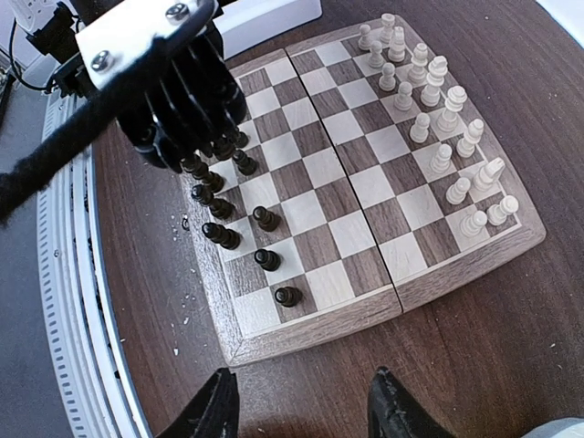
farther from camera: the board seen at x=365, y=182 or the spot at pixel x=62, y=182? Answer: the spot at pixel x=62, y=182
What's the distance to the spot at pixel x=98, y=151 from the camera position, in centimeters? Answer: 35.6 centimeters
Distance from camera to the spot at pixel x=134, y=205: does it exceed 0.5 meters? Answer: no
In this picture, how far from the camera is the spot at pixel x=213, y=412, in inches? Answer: 2.7 inches
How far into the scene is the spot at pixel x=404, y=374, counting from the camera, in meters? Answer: 0.217 meters
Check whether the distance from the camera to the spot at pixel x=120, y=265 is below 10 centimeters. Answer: no
